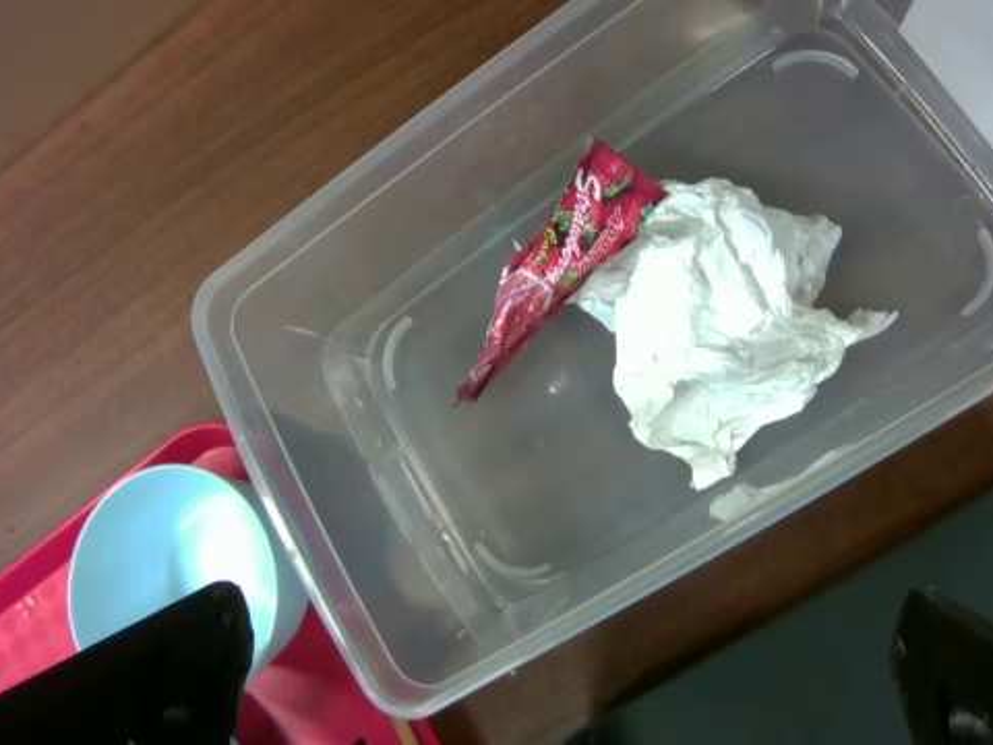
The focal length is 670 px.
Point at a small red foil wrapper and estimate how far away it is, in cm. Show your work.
Pixel: (611, 195)
Edge pixels: (465, 402), (631, 165)
Apparent span = sqrt((631 - 465)**2 + (402 - 165)**2) = 289 px
Real span ~ 13.4 cm
Distance = focal length * real span / apparent span = 670 * 13.4 / 289 = 31.1 cm
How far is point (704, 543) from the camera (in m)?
0.221
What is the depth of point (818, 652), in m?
0.295
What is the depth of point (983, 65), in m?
0.254
